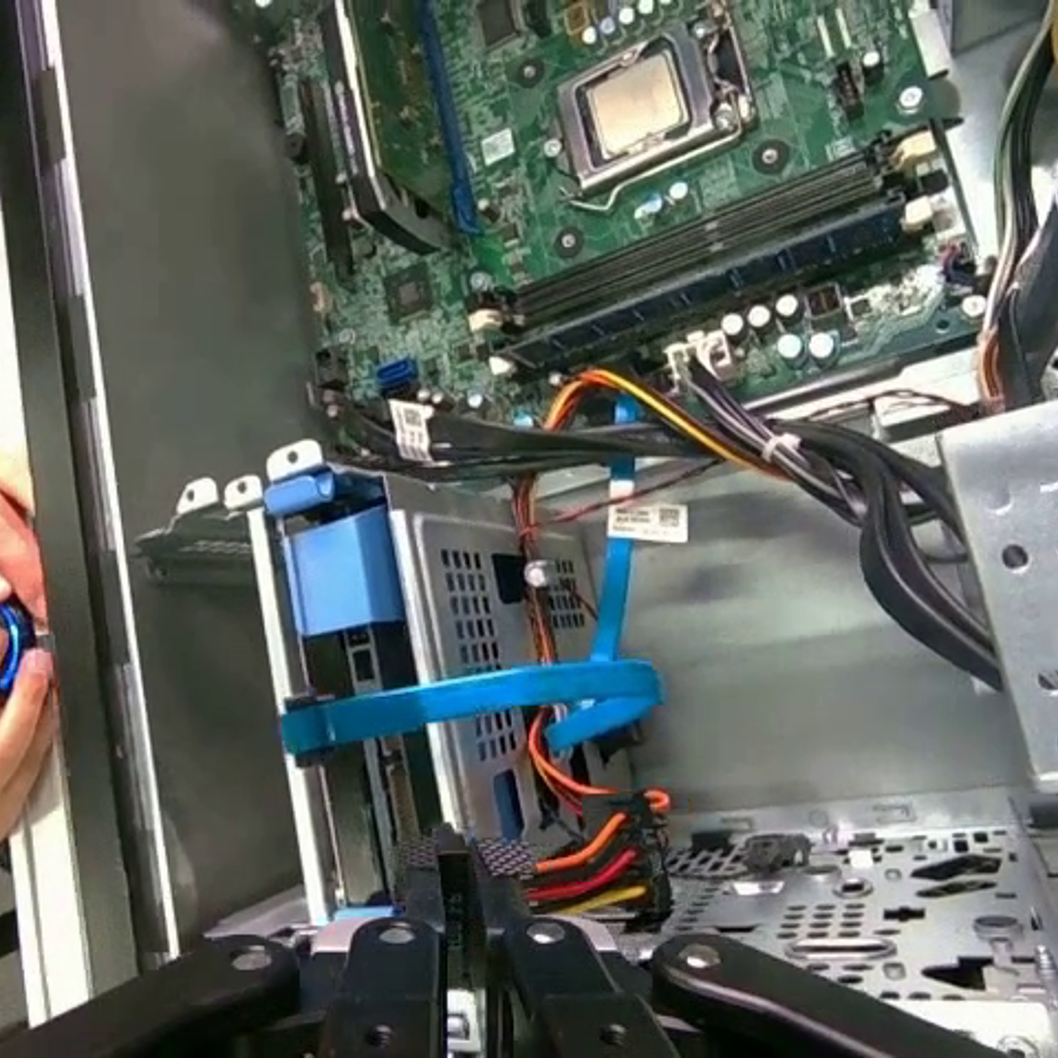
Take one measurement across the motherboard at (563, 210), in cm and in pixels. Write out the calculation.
Actual size: about 26.4 cm
Edge pixels: (303, 210), (957, 210)
Size in the image = 957 - 303 = 654 px
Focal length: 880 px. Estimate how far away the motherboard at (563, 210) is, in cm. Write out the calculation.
Distance = focal length * actual size / size in the image = 880 * 26.4 / 654 = 35.5 cm
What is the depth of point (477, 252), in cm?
36.0
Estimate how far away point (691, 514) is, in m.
0.33
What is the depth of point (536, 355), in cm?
32.2
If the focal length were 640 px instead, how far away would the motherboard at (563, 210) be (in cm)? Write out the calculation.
Distance = focal length * actual size / size in the image = 640 * 26.4 / 654 = 25.8 cm
